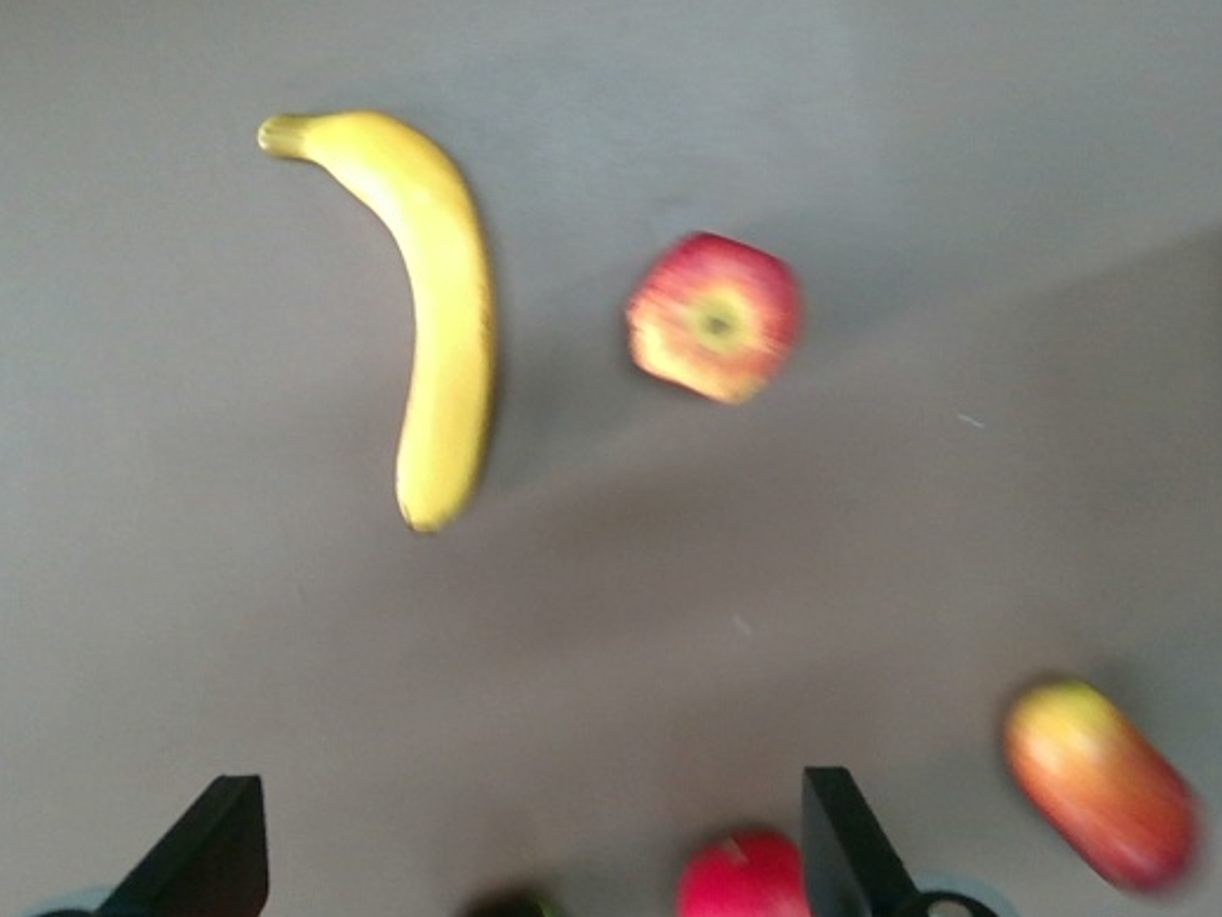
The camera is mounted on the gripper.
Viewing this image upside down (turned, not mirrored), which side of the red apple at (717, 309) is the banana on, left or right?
Right.
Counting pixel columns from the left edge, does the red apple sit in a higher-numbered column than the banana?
Yes.
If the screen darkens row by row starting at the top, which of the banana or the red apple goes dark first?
The banana.
